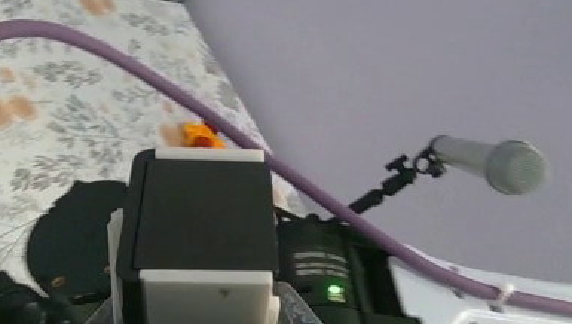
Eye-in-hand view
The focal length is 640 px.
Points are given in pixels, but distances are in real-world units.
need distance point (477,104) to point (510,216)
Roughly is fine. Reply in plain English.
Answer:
16 centimeters
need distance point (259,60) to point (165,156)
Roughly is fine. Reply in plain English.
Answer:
94 centimeters
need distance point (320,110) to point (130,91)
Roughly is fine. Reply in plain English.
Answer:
33 centimeters
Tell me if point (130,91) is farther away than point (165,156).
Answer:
yes
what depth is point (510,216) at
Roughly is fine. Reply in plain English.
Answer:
Looks like 92 centimeters.
